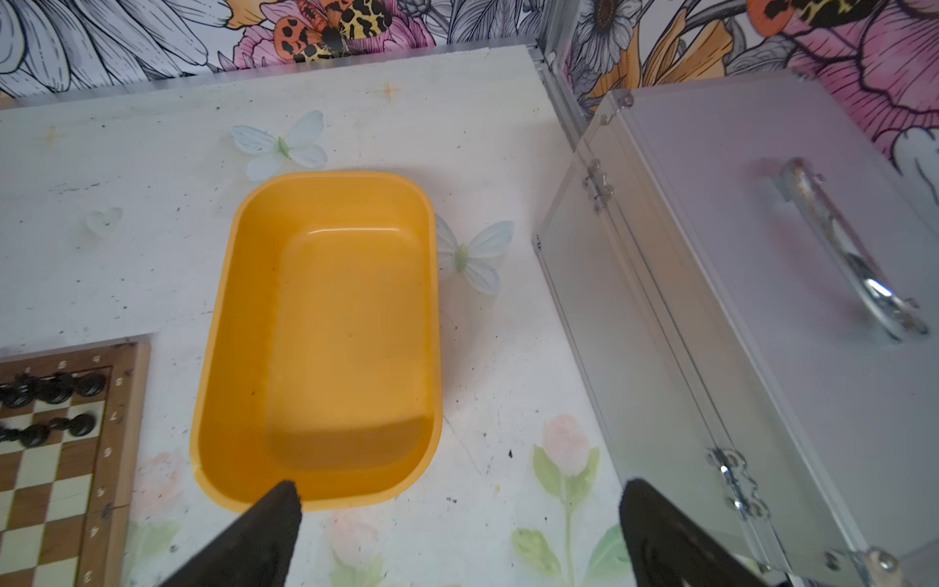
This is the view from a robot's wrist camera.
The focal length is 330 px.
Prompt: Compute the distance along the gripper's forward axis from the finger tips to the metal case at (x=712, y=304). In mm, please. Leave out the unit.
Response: 84

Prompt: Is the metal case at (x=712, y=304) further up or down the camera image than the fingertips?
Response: up

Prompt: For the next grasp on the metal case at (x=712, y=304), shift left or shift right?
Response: right

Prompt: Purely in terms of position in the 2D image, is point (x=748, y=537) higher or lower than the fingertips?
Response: lower

